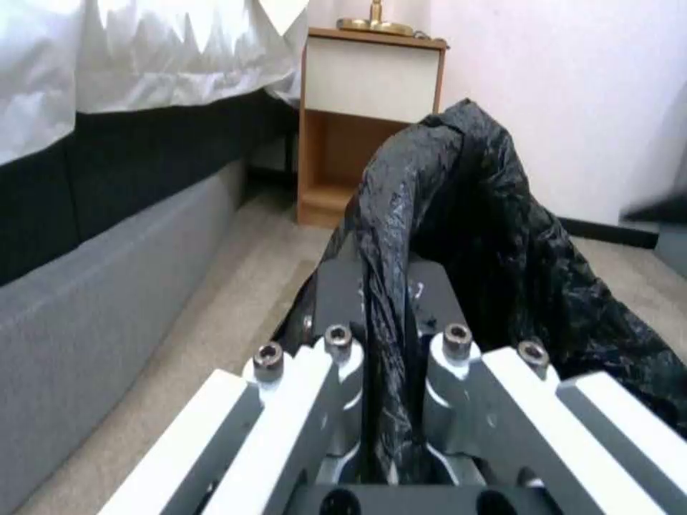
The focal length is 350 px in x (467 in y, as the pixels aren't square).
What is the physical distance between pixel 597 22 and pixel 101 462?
149.8 centimetres

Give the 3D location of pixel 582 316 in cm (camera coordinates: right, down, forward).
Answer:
(14.9, 2.8, 21.5)

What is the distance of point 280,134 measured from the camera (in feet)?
3.850

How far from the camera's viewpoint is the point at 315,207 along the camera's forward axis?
1.127 meters

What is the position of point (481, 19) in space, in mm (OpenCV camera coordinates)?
(465, -597, 1163)

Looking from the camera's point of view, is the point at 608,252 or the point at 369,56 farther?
the point at 608,252

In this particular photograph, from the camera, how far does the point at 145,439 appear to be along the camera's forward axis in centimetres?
47.6

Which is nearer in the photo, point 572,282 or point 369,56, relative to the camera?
point 572,282

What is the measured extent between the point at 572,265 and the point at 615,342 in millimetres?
42

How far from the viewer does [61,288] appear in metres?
0.406

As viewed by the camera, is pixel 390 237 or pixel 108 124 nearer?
pixel 390 237

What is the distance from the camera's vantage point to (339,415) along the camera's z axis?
0.290 feet

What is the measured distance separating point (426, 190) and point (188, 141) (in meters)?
0.624

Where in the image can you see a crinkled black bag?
(501, 236)

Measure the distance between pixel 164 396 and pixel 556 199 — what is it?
52.19 inches

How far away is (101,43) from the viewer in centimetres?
37.2

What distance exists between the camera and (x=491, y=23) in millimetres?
1160

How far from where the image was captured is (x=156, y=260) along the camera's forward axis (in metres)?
0.583
